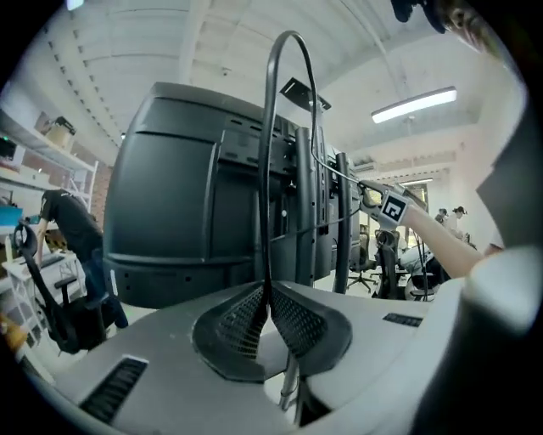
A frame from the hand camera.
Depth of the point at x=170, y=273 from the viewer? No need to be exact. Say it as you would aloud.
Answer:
Twenty-three centimetres.
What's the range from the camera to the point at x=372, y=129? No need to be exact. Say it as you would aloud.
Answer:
One hundred ninety-eight centimetres.
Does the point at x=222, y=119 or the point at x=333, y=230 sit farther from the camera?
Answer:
The point at x=333, y=230.
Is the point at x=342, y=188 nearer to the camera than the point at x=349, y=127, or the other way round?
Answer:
The point at x=342, y=188.
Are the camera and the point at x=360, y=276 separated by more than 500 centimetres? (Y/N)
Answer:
N.
